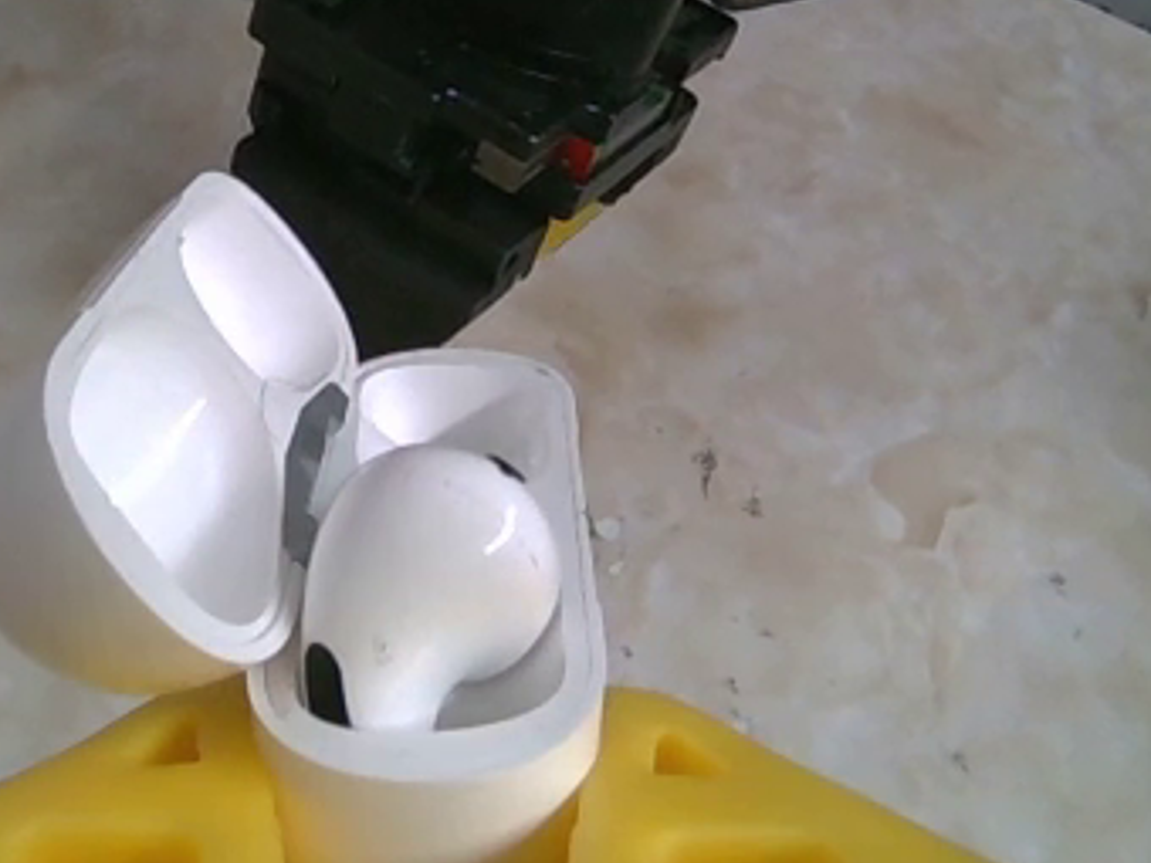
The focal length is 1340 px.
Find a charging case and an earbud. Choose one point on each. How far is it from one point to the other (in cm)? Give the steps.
Charging case: pixel (150, 485), depth ≈ 8.0 cm
Earbud: pixel (435, 560), depth ≈ 7.6 cm
Difference in the image plane ≈ 1.7 cm
Depth difference = 8.0 − 7.6 = 0.4 cm
Straight-line distance = √(difference in the image plane² + depth difference²) = √(1.7² + 0.4²) = 1.7 cm
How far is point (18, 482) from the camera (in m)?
0.07
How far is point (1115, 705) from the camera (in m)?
0.33
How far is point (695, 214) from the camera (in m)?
0.43
